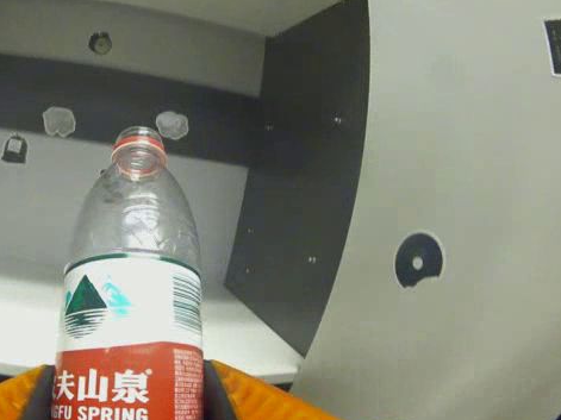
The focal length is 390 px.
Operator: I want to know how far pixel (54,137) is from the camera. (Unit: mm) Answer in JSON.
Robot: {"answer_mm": 296}
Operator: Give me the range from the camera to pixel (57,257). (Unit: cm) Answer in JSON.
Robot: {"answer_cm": 31.9}
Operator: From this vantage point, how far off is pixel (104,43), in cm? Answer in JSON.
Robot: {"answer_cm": 30.3}
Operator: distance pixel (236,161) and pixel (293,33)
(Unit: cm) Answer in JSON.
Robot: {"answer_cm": 15.9}
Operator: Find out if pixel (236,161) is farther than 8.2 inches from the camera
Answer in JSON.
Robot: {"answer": true}
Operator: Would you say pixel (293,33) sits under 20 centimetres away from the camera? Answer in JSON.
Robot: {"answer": false}
